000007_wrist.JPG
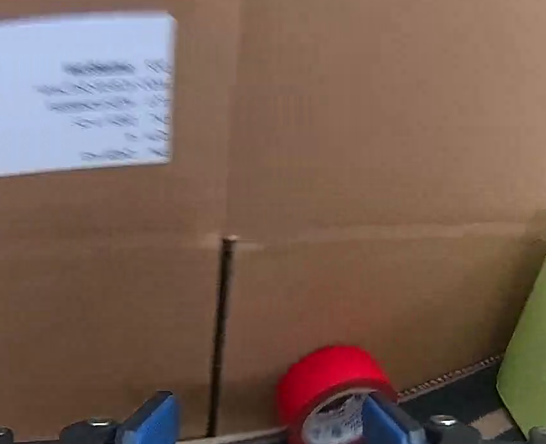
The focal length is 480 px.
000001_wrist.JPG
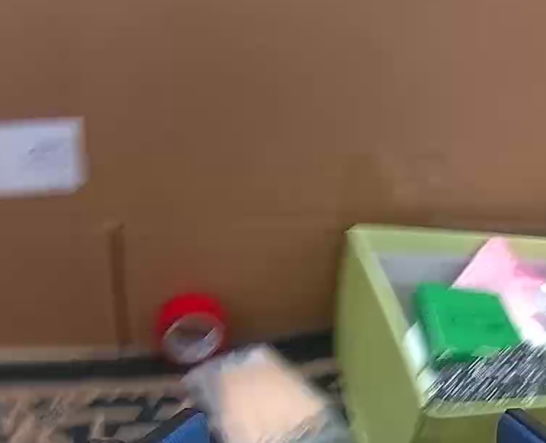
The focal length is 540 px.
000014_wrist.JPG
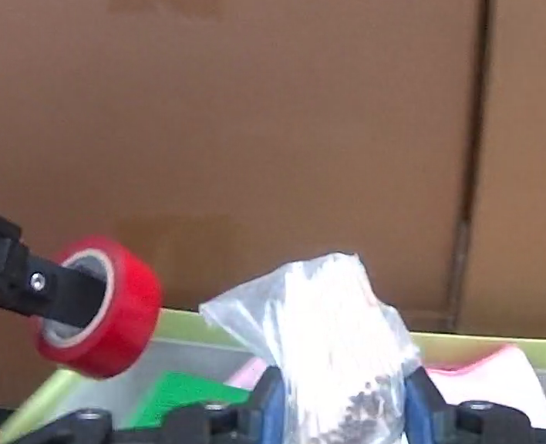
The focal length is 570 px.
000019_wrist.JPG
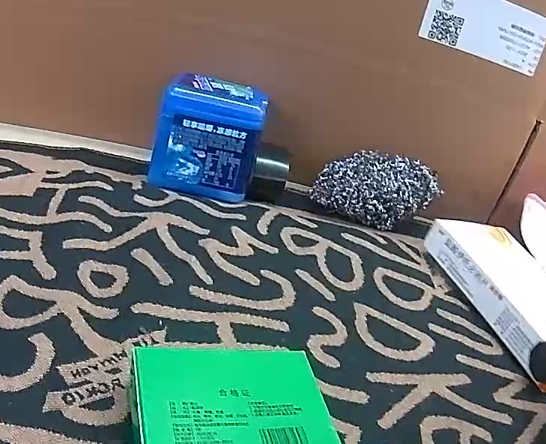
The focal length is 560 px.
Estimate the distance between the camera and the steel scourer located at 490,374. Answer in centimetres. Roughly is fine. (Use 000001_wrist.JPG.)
It's about 24 cm away.
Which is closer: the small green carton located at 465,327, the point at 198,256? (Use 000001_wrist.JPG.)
The small green carton located at 465,327 is nearer the lens.
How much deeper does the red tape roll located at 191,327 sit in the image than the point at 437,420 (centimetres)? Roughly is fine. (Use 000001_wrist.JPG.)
14 cm.
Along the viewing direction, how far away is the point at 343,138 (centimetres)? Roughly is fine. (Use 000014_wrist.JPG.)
Estimated at 30 cm.
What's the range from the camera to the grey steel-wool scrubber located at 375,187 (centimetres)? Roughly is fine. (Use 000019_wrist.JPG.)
That's 32 cm.
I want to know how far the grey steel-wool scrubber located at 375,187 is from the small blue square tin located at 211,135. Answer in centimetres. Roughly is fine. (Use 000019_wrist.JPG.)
Roughly 10 cm.
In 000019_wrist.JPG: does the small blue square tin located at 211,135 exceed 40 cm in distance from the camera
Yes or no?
No.
